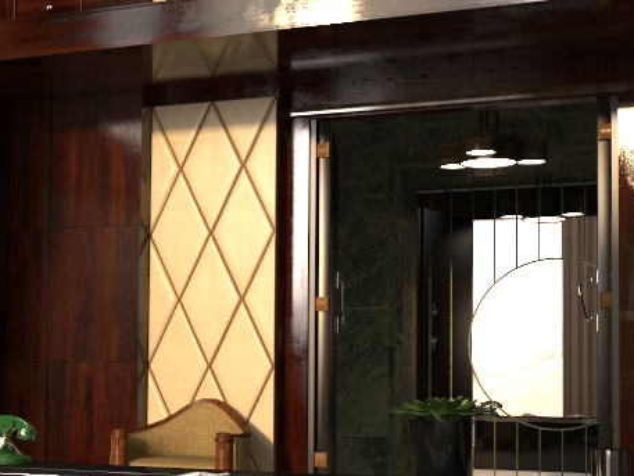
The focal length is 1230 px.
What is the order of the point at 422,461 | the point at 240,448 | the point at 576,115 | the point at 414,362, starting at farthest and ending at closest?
the point at 414,362 → the point at 576,115 → the point at 240,448 → the point at 422,461

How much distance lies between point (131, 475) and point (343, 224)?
4.03 metres

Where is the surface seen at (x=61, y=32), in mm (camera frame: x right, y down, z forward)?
(-1024, -825, 4921)

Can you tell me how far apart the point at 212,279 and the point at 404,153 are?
6.09ft

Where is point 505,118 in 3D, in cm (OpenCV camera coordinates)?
(98, -62, 665)

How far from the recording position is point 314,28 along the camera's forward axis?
4.63m

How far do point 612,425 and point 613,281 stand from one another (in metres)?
0.57

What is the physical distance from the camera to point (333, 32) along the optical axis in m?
4.69

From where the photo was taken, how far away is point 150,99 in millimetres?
5594

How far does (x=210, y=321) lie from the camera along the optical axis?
5.38m

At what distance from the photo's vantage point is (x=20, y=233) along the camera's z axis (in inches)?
221

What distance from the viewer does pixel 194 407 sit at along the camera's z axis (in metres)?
5.24

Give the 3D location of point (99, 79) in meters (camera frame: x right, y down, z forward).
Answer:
(-0.95, -0.69, 5.33)

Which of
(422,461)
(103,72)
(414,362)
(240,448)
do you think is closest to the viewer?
(422,461)

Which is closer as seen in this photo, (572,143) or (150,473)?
(150,473)

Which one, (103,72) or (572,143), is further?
(572,143)

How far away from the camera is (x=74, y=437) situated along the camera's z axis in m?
5.41

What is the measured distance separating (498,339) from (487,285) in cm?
31

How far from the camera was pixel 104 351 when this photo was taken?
541cm

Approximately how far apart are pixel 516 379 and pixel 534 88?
7.10 ft

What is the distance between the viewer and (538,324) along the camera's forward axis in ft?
22.6

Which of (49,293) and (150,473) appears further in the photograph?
(49,293)

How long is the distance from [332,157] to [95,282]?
121 cm
